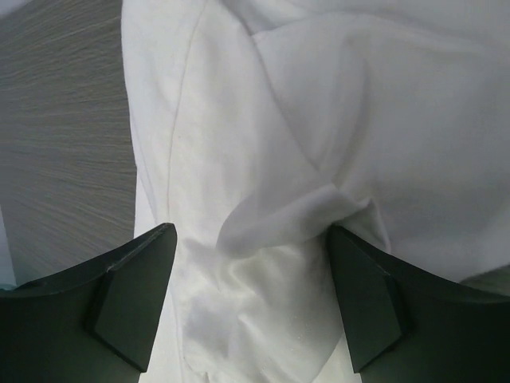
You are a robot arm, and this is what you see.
To bring the tool in line with the white cloth at (288,119), nudge it right.
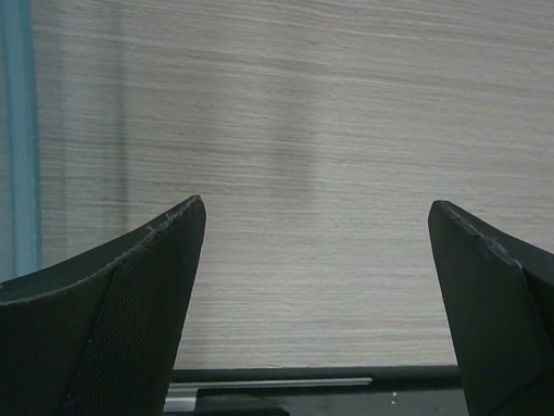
To bring the tool in line with the teal bin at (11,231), nudge it left.
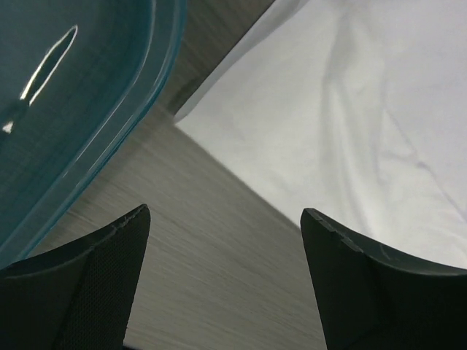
To bring the tool in line with the cloth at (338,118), nudge it right.
